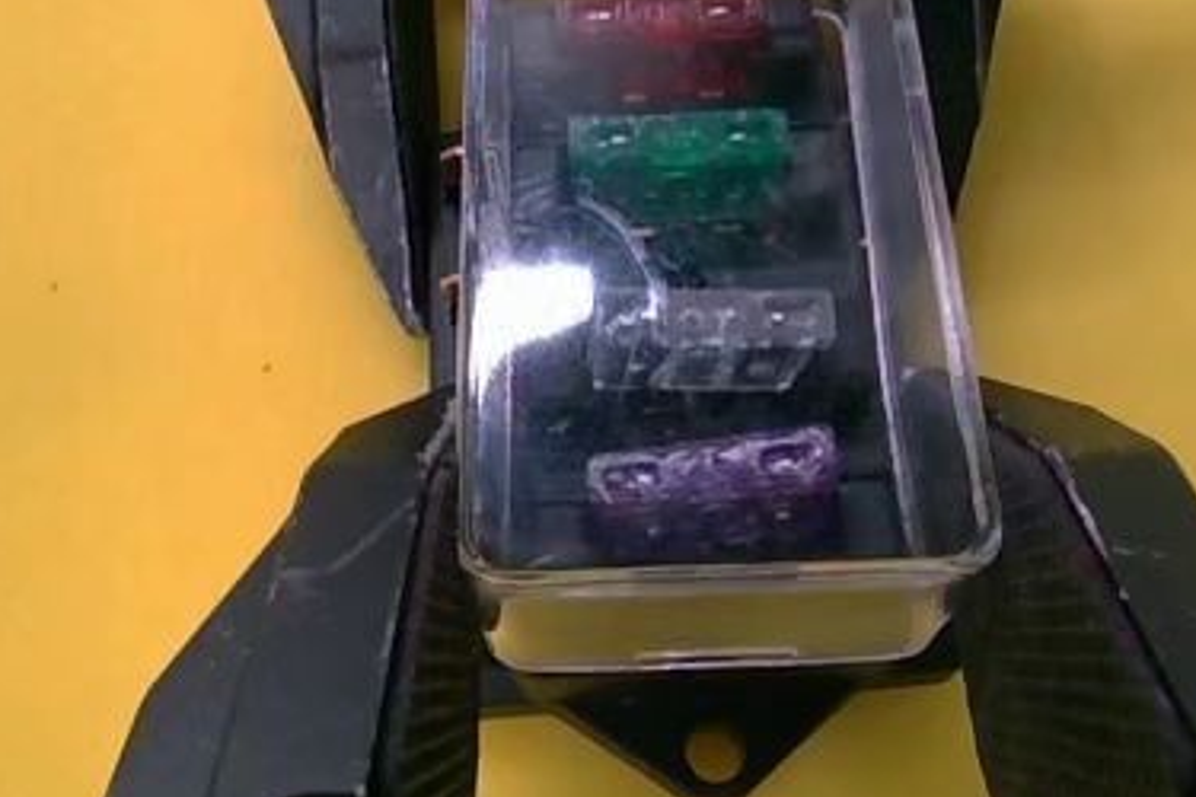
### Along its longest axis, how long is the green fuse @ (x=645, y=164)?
1.9 cm

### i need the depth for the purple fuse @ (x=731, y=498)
9.1 cm

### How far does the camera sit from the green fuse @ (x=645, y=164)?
10.6 cm

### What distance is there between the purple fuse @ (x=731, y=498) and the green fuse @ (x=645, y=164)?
3.1 cm

